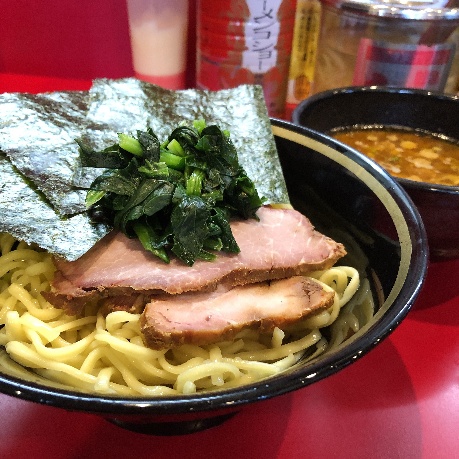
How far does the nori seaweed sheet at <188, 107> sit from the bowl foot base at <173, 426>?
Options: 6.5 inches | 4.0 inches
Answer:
6.5 inches
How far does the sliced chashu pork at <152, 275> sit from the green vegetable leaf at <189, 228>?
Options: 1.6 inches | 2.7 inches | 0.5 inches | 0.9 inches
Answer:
0.9 inches
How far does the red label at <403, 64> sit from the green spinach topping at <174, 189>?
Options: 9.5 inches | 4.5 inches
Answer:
9.5 inches
